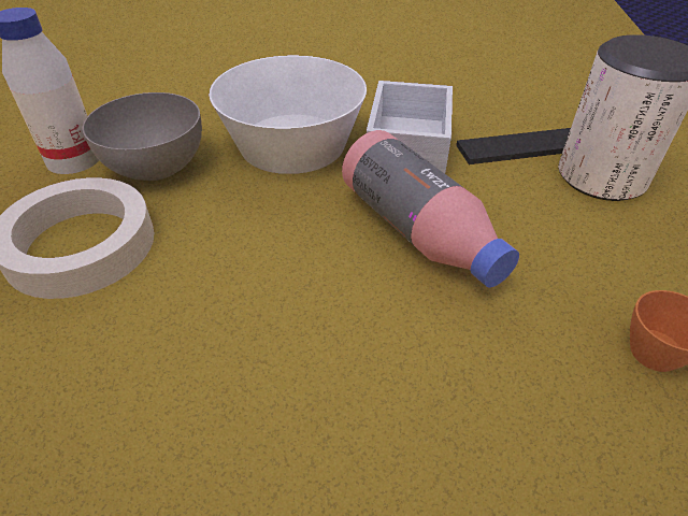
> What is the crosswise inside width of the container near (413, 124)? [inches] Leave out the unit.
2.4
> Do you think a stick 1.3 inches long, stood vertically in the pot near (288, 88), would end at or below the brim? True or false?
True.
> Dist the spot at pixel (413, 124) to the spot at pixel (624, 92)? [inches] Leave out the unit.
7.5
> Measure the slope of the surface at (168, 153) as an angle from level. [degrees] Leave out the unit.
84
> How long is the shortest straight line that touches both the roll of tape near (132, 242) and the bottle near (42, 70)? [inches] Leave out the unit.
1.9
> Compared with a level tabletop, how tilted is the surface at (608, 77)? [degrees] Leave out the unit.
90
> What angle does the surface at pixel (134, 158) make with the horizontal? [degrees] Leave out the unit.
85
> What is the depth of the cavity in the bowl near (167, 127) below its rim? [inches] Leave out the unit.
1.7
